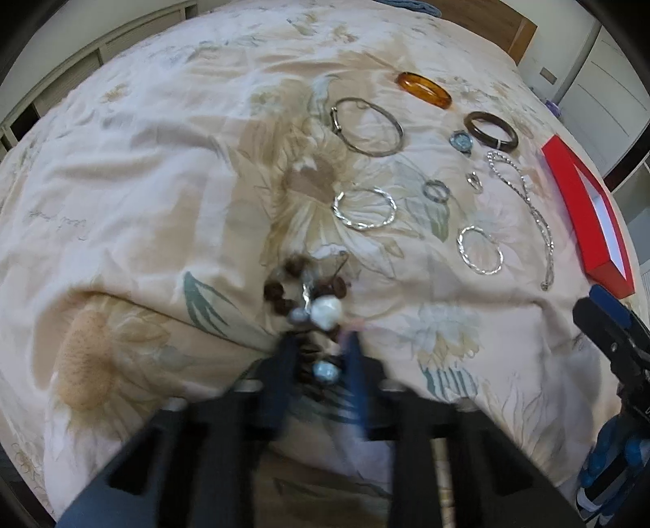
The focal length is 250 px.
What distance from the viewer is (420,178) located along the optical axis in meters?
0.162

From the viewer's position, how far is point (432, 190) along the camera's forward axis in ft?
0.515

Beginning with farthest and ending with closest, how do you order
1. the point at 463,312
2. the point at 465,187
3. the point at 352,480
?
1. the point at 465,187
2. the point at 463,312
3. the point at 352,480

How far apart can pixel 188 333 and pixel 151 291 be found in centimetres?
2.2

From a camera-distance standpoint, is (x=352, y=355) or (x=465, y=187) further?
(x=465, y=187)

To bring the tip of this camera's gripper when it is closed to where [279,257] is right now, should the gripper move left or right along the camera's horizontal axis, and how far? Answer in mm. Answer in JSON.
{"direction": "left", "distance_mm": 21}

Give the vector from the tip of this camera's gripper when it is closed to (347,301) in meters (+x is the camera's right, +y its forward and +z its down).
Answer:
(0.013, -0.009, -0.021)

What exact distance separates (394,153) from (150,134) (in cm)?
18.4

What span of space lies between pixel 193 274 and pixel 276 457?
0.257 feet

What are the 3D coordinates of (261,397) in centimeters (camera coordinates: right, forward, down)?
(-2.0, 7.2, 4.0)

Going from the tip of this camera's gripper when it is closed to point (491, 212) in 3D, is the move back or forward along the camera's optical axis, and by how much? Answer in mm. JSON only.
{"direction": "forward", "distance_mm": 32}

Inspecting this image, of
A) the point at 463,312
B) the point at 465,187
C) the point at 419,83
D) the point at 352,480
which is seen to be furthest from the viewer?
the point at 419,83

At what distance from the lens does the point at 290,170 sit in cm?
14.3

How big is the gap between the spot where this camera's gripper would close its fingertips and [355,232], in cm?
6.0

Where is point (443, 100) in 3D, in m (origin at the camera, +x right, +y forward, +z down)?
(0.145, 0.217, -0.205)

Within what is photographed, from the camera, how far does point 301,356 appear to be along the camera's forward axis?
0.102 m

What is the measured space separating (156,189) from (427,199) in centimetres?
16.6

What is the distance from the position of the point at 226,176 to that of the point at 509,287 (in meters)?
0.175

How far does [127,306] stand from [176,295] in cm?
2.2

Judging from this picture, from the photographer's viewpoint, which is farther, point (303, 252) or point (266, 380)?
point (303, 252)

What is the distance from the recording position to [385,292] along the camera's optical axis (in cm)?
12.3

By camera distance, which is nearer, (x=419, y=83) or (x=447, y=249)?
(x=447, y=249)

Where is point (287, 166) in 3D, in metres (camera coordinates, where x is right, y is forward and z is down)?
(-0.021, 0.143, -0.066)

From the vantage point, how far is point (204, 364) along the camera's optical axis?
8.3cm

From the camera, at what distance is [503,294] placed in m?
0.124

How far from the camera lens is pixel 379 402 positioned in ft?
0.234

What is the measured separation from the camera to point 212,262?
96 millimetres
